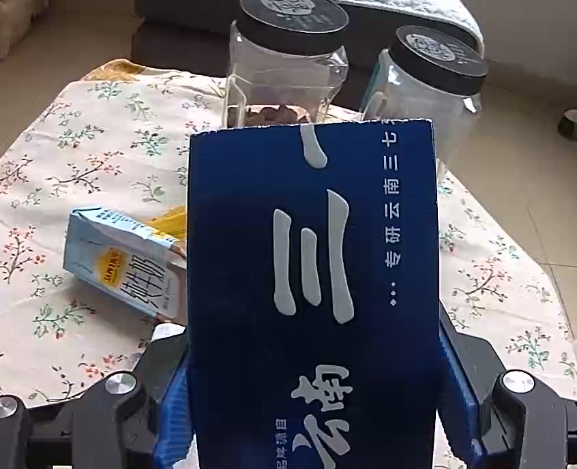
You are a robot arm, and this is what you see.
- Which sits in front relative to the camera, pixel [54, 254] or the dark blue carton at [315, 313]? Use a full sentence.
- In the depth comparison of pixel [54, 254] and the dark blue carton at [315, 313], the closer one is the dark blue carton at [315, 313].
- Farther one, pixel [174, 73] or the milk carton at [123, 261]? Use a full sentence.
- From the camera's viewpoint, the farther of pixel [174, 73] and the milk carton at [123, 261] is pixel [174, 73].
- What's the straight distance from the dark blue carton at [315, 313] over to the flowered table at [8, 292]? Use a full sentence.
- The segment joining the dark blue carton at [315, 313] and the flowered table at [8, 292] has a length of 12.1 in.
- How far does the camera sit from the flowered table at [8, 292]? Use a full sentence.
- Seen from the camera, the flowered table at [8, 292] lies at a depth of 11.2 in.
- Pixel [287, 231] is how far from pixel [528, 305]? Use a full sentence.
- Measured point to point, pixel [528, 305] and pixel [287, 231] are 14.5 in apart.
